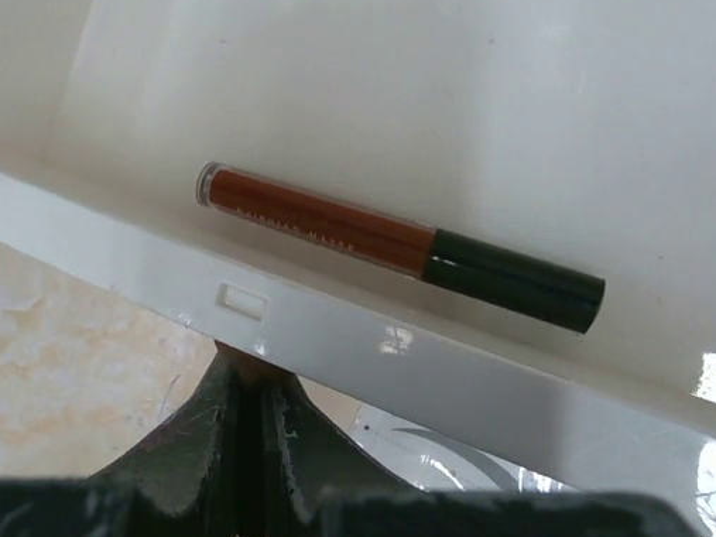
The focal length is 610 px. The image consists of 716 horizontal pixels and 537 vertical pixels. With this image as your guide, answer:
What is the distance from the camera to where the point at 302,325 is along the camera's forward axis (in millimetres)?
107

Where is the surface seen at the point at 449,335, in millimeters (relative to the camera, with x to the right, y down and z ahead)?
(15, 11, 106)

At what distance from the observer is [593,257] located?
0.157 metres

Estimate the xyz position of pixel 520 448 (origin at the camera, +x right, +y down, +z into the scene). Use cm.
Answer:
(2.5, 2.8, 9.7)

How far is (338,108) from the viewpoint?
0.172 m

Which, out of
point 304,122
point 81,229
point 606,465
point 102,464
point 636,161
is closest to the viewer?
point 606,465

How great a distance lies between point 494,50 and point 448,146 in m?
0.026

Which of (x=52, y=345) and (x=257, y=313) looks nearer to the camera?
(x=257, y=313)

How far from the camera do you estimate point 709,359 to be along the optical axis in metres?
0.149

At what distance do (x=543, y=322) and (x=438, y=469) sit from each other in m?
0.107

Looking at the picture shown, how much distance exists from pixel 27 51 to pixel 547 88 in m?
0.147

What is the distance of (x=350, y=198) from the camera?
17.1 cm

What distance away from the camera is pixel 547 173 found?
15.9cm

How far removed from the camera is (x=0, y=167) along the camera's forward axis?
13.3cm

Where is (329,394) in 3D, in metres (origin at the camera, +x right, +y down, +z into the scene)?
(-0.012, 0.052, 0.253)

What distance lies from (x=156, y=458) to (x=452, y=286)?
95mm

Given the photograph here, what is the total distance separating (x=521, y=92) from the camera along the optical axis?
0.526 feet

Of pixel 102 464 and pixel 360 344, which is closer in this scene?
pixel 360 344

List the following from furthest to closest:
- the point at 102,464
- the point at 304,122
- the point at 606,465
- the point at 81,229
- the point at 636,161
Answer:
the point at 102,464 → the point at 304,122 → the point at 636,161 → the point at 81,229 → the point at 606,465

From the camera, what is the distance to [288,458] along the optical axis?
82 mm

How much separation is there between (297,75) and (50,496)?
0.521ft

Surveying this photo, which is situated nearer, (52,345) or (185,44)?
(185,44)

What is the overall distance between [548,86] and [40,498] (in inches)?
6.06
